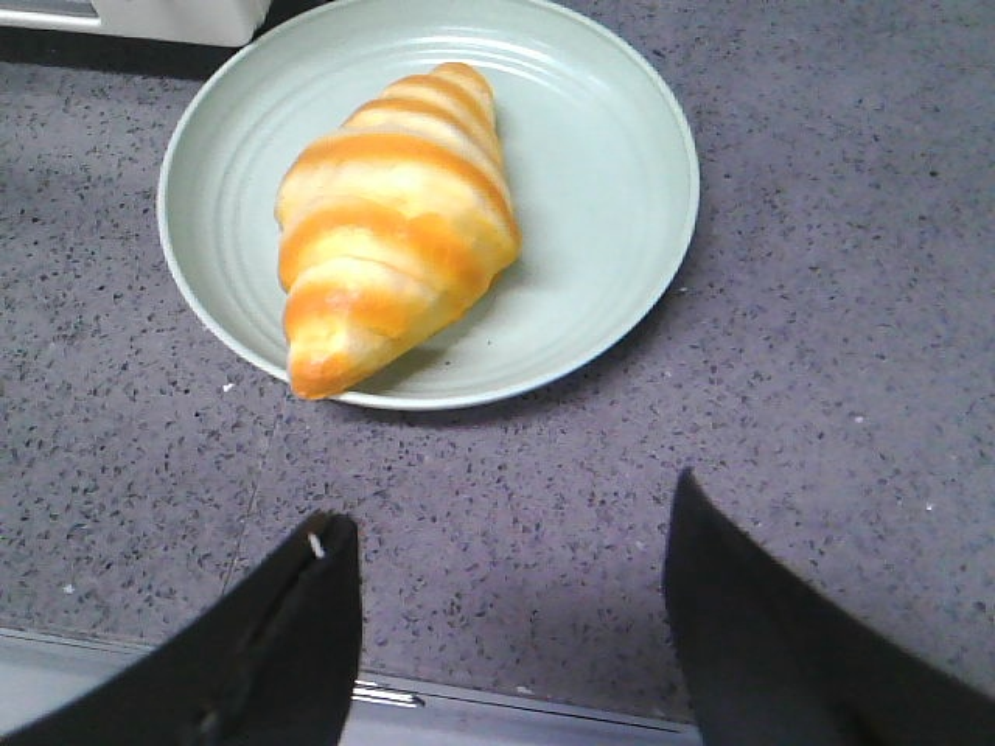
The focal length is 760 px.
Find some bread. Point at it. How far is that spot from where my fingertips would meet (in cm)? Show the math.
Where the fingertips would meet: pixel (512, 565), depth ≈ 11.7 cm
Bread: pixel (398, 229), depth ≈ 23.6 cm
Forward = object depth - fingertip depth = 23.6 - 11.7 = 11.9 cm
Right of the fingertips ≈ -3.2 cm
Down from the fingertips ≈ -7.1 cm
Distance = √(forward² + right² + down²) = √(11.9² + (-3.2)² + (-7.1)²) = 14.2 cm
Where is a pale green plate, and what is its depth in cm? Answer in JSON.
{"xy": [596, 135], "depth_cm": 31.9}
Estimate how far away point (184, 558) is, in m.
0.25
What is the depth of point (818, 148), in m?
0.32
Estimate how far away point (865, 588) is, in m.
0.24
